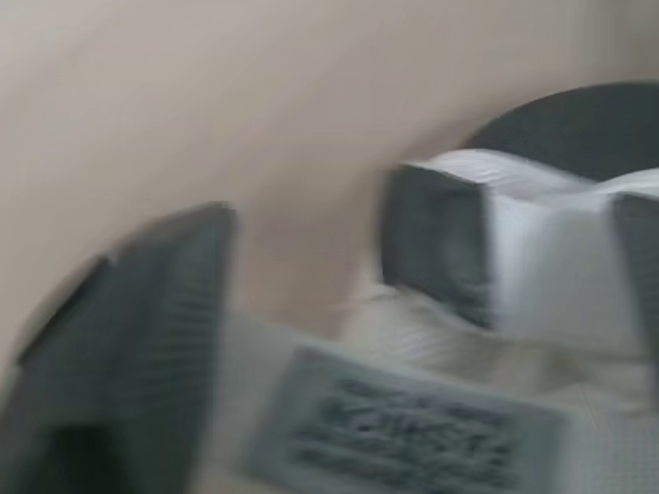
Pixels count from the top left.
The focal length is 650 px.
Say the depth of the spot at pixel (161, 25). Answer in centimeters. 17.7 centimeters
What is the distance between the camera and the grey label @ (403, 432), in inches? 3.3 inches
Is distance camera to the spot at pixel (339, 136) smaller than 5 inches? no
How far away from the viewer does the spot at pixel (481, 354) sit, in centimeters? 11.2 centimeters
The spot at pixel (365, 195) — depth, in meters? 0.146 meters
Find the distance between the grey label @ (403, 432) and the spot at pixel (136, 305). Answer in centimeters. 3.7 centimeters
